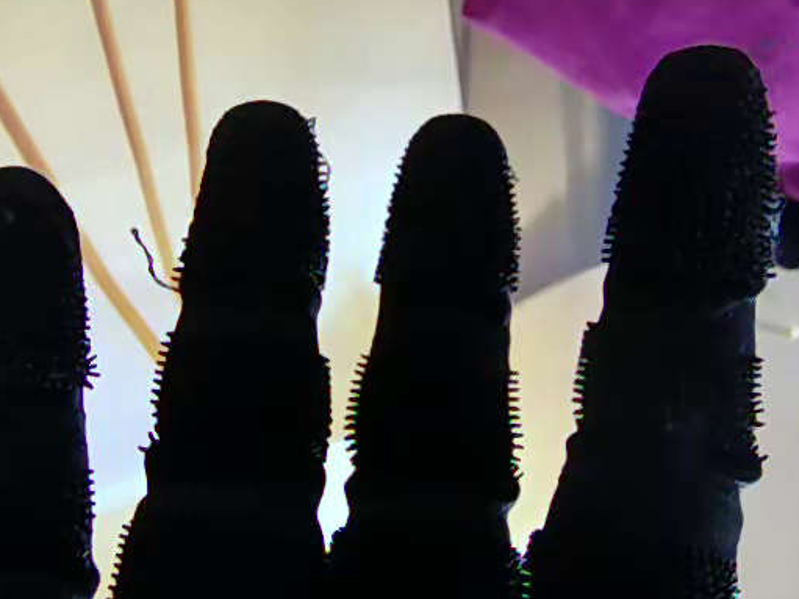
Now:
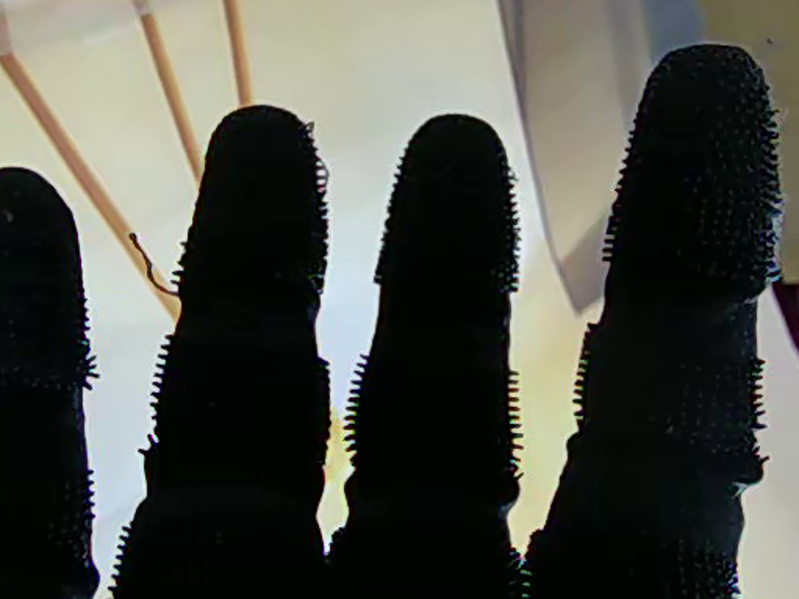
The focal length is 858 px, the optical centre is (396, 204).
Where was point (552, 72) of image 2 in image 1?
[498, 71]
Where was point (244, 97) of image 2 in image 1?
[185, 60]
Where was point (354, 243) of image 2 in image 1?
hidden
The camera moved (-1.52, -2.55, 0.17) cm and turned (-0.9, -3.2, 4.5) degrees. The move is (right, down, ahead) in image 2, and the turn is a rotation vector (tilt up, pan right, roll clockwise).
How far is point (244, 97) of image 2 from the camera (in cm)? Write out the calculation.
In image 1: (185, 60)
Lens distortion: small
With the camera's turn undone = (185, 60) rotated by (0.9, 3.2, -4.5) degrees = (224, 63)
Parallax in y = 63 - 97 = -34 px
Pixels from centre = 63 - 204 = -141 px
Depth = (focal length · move down - pixels from centre · move ahead) / parallax = (858 · (-2.55) - (-141) · 0.17) / (-34) = (-2187.9 - (-23.97)) / (-34) = -2163.93 / (-34) = 63.6 cm
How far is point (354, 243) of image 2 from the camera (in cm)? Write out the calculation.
In image 1: hidden, so can't triangulate
Depth by eye ≈ 71.1 cm
